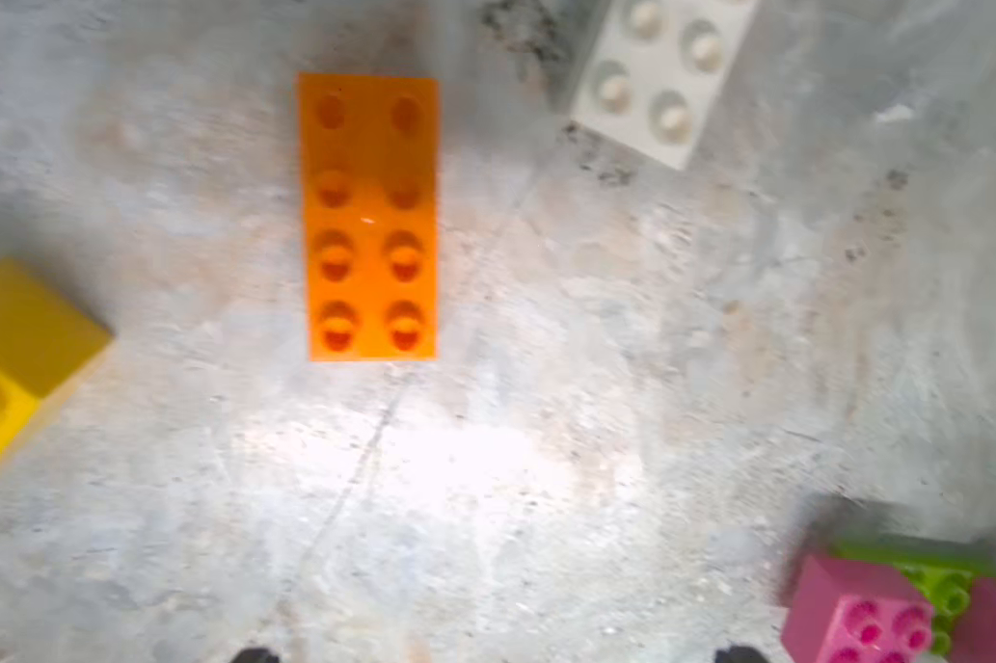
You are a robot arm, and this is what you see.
<question>If this photo were turned upside down, which would then appear lower in it: the pink square lego brick at pixel (857, 626) or the orange brick at pixel (368, 120)? Format: JSON</question>
<answer>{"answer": "the orange brick"}</answer>
<question>If the orange brick at pixel (368, 120) were moved slightly leftward in the frame, would it get farther from the pink square lego brick at pixel (857, 626) in the image? Format: JSON</question>
<answer>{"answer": "yes"}</answer>
<question>In standard image coordinates, where y grows downward, which of the pink square lego brick at pixel (857, 626) or the orange brick at pixel (368, 120) has the smaller y value? Format: JSON</question>
<answer>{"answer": "the orange brick"}</answer>
<question>If a vertical line is drawn on the image halfway between the pink square lego brick at pixel (857, 626) and the orange brick at pixel (368, 120), is the orange brick at pixel (368, 120) to its left or right? Format: JSON</question>
<answer>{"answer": "left"}</answer>
